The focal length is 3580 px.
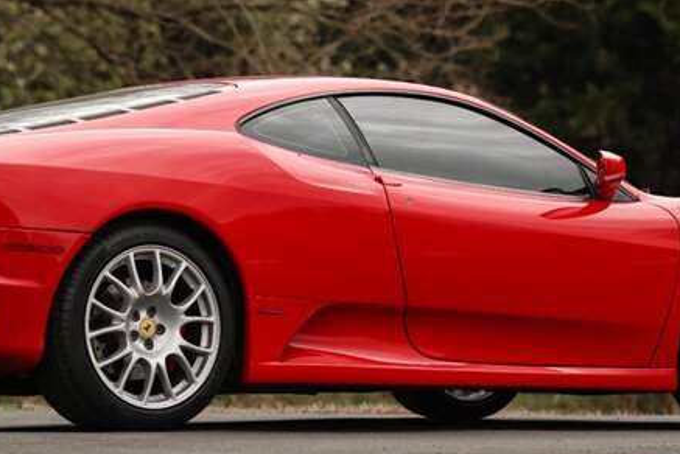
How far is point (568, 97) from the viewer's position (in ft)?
187

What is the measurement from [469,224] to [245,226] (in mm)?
1431

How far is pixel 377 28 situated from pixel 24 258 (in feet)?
81.5

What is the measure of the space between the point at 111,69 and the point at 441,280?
76.8ft

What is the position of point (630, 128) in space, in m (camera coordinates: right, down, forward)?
(4.62, -1.57, 56.87)

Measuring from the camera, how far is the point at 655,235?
1554 centimetres

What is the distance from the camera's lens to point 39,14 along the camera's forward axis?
37.7m

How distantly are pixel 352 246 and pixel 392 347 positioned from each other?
49cm

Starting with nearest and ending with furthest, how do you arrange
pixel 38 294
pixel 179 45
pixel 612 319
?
pixel 38 294 < pixel 612 319 < pixel 179 45

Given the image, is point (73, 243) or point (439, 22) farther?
point (439, 22)

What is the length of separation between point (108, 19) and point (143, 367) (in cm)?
2444

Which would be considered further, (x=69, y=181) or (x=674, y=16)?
(x=674, y=16)

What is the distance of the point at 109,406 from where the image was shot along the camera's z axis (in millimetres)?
13059

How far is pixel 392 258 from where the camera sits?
1429 cm

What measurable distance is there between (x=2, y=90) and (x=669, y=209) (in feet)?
87.2

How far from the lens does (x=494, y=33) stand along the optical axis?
43291 mm

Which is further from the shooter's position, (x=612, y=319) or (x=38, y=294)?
(x=612, y=319)

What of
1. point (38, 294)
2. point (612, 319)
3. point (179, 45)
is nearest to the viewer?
point (38, 294)

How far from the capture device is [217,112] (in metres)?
14.1

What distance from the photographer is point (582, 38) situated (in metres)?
56.0

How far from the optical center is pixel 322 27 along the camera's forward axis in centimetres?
3914

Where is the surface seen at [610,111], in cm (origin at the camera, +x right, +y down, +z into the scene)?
(424, -182, 5612)

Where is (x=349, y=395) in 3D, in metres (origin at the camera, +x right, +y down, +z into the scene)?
(0.08, 1.50, 31.85)
